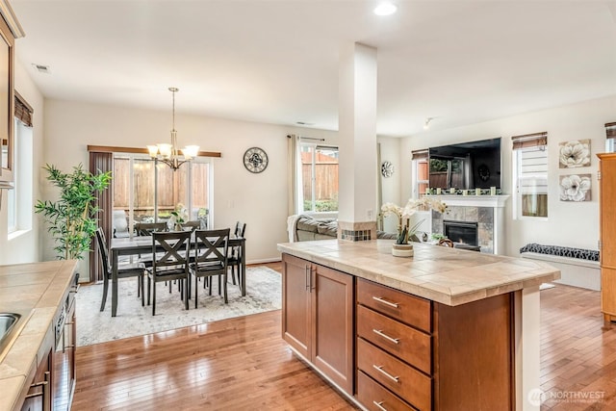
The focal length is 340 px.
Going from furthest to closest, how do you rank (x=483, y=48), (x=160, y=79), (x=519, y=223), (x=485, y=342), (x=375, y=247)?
1. (x=519, y=223)
2. (x=160, y=79)
3. (x=483, y=48)
4. (x=375, y=247)
5. (x=485, y=342)

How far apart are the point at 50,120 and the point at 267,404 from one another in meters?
5.18

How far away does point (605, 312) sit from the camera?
11.3 feet

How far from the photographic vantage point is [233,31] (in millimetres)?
2914

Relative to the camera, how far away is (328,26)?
2.81 metres

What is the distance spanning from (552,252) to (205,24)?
5.60 metres

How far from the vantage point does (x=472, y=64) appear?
12.1 ft

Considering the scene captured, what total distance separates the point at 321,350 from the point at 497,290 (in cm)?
123

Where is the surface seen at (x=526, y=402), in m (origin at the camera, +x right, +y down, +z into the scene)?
(1.14, 1.04, 1.78)

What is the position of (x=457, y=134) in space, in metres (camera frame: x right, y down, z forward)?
(3.12, -1.48, 7.05)

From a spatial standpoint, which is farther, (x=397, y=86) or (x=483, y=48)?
(x=397, y=86)

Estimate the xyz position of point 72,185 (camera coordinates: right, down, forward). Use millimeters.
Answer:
(-3148, -270, 4527)

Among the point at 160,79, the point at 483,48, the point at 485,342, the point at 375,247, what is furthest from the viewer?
the point at 160,79

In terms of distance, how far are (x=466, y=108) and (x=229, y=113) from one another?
3948 millimetres

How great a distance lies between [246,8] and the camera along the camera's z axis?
255cm

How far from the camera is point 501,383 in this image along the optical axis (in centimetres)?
176

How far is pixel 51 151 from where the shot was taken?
4984 millimetres

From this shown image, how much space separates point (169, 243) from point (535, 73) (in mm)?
4882

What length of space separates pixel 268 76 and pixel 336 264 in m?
2.77

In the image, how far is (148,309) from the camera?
12.7 ft

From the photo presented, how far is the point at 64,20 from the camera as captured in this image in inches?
108

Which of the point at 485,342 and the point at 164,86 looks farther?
the point at 164,86

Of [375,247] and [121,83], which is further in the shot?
[121,83]
